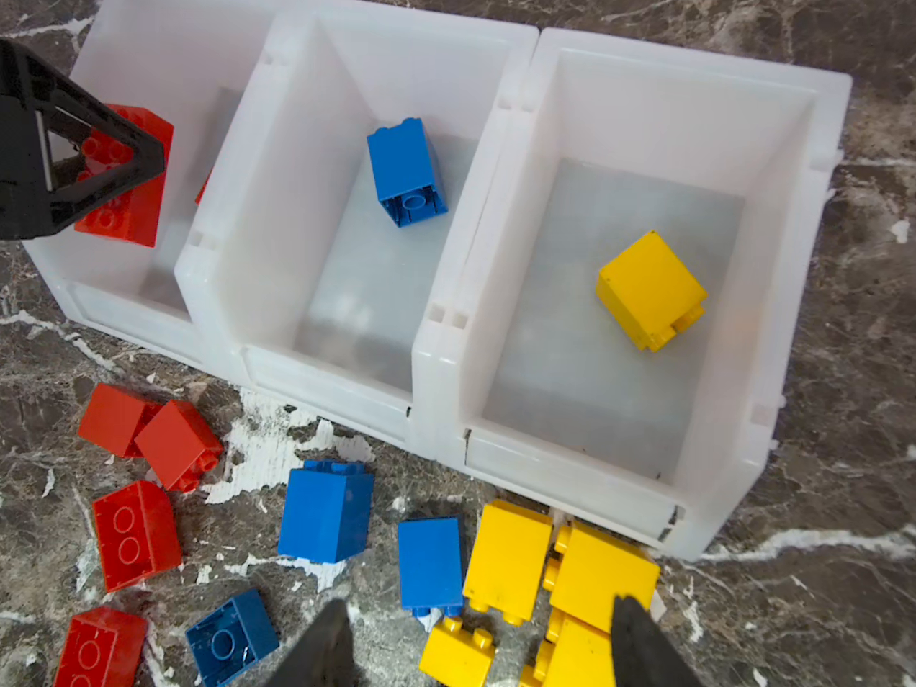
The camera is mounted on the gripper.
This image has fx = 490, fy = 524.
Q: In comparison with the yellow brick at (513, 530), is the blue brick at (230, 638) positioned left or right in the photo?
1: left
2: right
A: 1: left
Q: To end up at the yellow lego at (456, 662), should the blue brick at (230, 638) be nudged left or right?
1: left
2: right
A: 2: right
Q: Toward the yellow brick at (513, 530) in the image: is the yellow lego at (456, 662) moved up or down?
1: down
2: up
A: 2: up
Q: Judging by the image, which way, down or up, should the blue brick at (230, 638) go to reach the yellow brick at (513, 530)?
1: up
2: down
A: 1: up
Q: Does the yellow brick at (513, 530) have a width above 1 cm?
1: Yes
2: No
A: 1: Yes
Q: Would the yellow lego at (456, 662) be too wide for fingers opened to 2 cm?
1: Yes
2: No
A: 1: Yes
